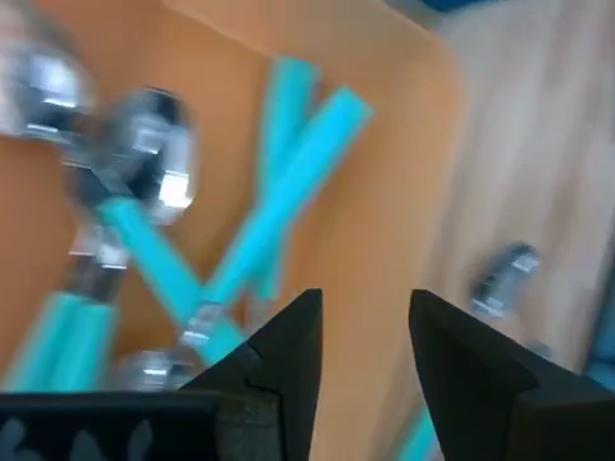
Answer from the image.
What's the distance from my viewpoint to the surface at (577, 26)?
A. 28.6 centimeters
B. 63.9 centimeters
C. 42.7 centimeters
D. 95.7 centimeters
A
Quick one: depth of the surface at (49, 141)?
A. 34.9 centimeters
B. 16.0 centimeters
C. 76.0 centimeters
B
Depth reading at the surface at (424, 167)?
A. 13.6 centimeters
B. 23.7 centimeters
B
